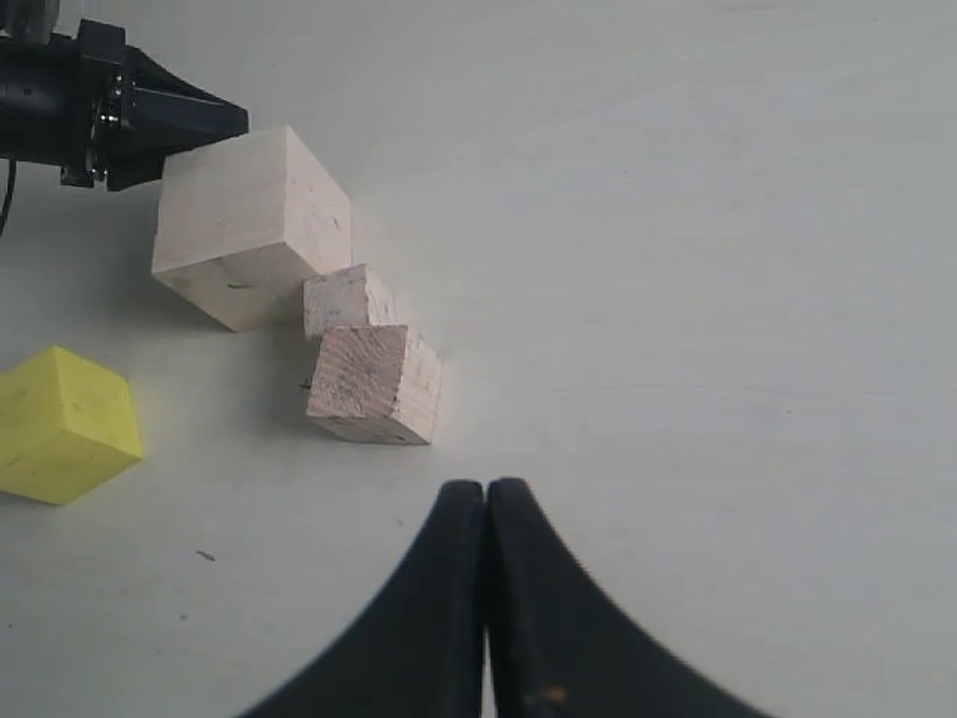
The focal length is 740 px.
Left of the end effector or right of it, where's the pale wooden cube @ (254,216)?
A. right B. left
B
Lateral shift needed to align the end effector with the large cube @ (68,418)?
A. left: 21.9 cm B. right: 21.9 cm
A
Need depth of the pale wooden cube @ (254,216) from the camera.
A. 38.7 cm B. 334.0 cm C. 162.9 cm D. 79.4 cm
A
How far ahead of the fingertips, in the direction they point, is the large cube @ (68,418)?
A. 45.9 cm B. 14.9 cm C. 8.5 cm D. 26.2 cm
D
